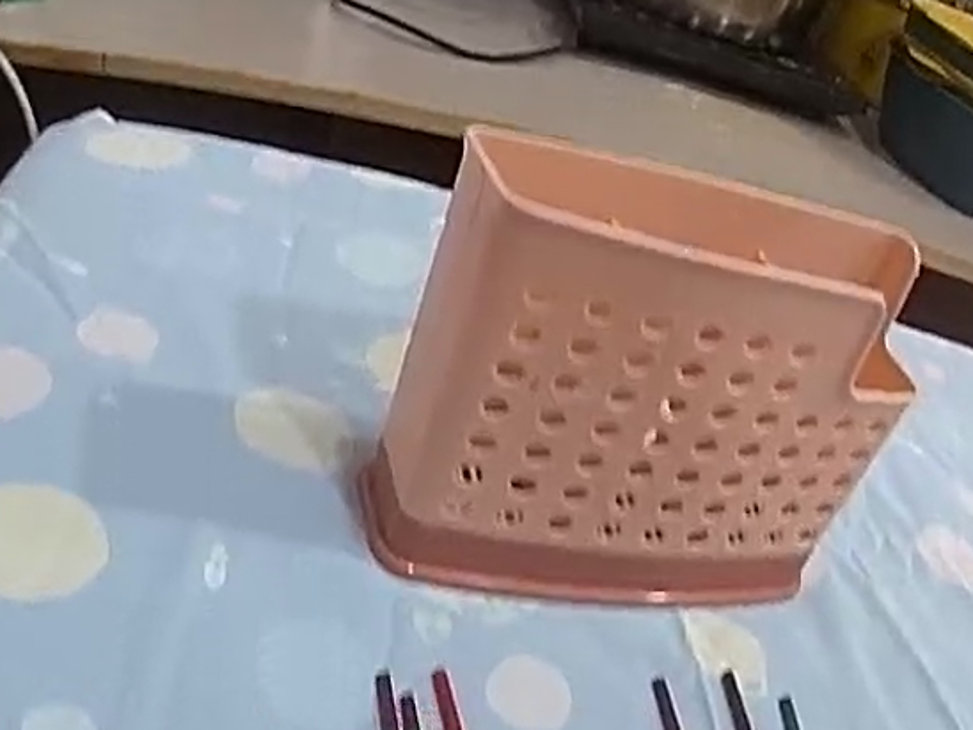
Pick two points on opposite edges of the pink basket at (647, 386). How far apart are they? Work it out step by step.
Actual size ≈ 15.9 cm
Edges: (598, 602), (700, 177)
Apparent size = √((700 - 598)² + (602 - 177)²) = 437 px
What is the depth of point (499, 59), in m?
0.80
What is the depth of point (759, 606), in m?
0.42
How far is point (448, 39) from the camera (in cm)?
82.0
